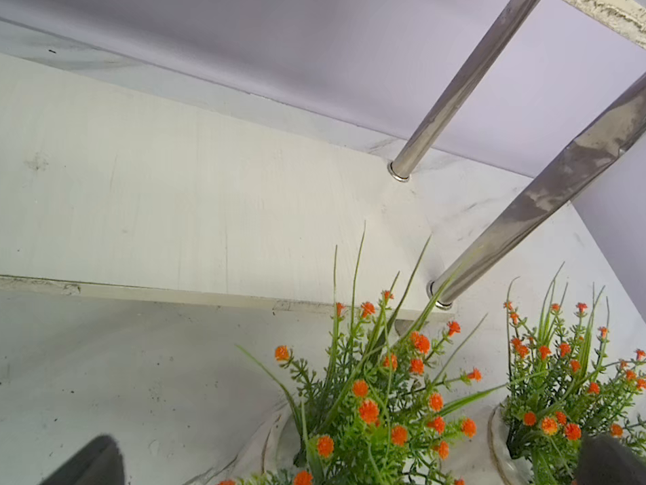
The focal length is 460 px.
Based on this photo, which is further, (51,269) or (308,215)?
(308,215)

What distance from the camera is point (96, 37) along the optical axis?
0.556 metres

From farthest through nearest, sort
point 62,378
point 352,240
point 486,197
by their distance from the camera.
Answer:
point 486,197 → point 352,240 → point 62,378

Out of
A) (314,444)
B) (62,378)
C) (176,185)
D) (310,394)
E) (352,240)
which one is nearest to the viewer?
(314,444)

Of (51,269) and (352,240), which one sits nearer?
(51,269)

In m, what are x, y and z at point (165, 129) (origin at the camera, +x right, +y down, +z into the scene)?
(-0.140, -0.097, 0.418)

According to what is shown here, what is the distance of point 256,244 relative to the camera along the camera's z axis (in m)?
0.389

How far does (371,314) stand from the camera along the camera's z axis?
26.6 centimetres

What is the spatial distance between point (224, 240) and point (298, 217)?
79 millimetres

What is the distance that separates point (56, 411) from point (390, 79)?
544 millimetres

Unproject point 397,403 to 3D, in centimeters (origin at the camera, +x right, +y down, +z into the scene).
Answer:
(4.1, 8.0, 24.9)

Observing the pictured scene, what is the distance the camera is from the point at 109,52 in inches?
21.39

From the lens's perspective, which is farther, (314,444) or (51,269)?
(51,269)

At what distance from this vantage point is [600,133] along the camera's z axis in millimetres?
310

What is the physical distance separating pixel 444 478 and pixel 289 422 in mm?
96

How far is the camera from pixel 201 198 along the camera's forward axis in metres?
0.392

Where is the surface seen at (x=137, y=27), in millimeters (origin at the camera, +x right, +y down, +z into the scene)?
(-222, -245, 555)

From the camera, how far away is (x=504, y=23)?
0.399 meters

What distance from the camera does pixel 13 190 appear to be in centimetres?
32.8

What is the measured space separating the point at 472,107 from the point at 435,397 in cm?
59.2

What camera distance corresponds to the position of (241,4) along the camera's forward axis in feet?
1.796

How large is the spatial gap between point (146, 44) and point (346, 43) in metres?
0.253

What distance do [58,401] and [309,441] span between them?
0.191 metres
